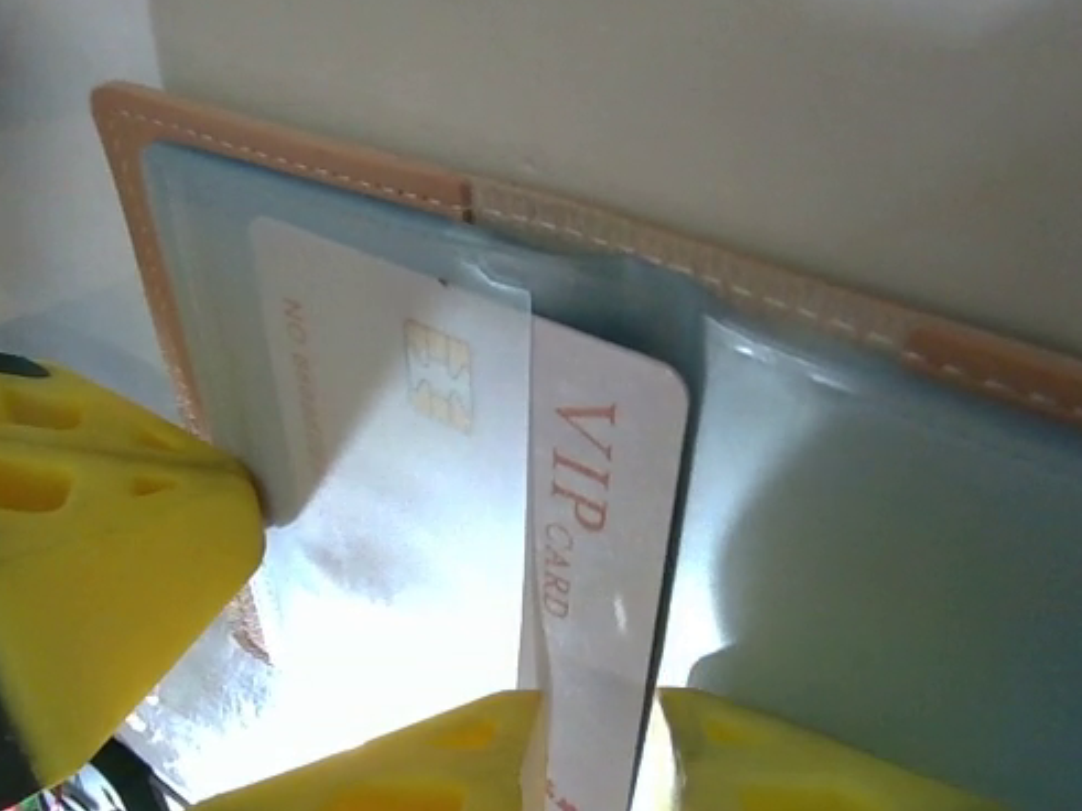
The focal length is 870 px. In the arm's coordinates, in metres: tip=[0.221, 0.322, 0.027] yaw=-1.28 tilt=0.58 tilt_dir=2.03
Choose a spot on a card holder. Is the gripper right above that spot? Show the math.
Card holder: at (997, 560)
Going straight down, the gripper lands at: (633, 691)
Gap right in the image ≈ 0.032 m
Gap up in the image ≈ 0.033 m
Image right, in the arm's axes = (cos(yaw), sin(yaw)) = (cos(-1.28), sin(-1.28)) = (0.287, -0.958)
Image up, in the arm's axes = (-sin(yaw), cos(yaw)) = (0.958, 0.287)
Move = gap right × image right + gap up × image up = 0.032 × (0.287, -0.958) + 0.033 × (0.958, 0.287) = (0.041, -0.021) m
New position = tip + move = (0.221, 0.322) + (0.041, -0.021) = (0.262, 0.301) m
Length of the move = √(0.041² + (-0.021)²) = 0.046 m
Lined up (within 0.02 m)? 0.046 ≥ 0.02, so no
